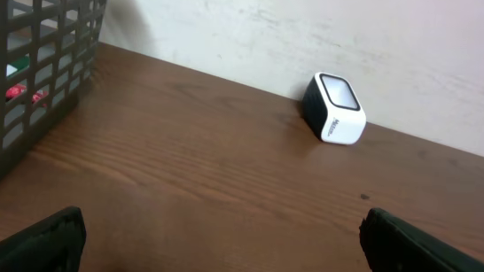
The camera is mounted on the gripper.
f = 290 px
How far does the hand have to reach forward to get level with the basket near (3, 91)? 11.8 centimeters
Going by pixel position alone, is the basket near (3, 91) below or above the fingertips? Above
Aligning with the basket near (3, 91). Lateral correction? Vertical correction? Left by 15.3 centimeters, up by 0.3 centimeters
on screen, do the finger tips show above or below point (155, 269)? Above
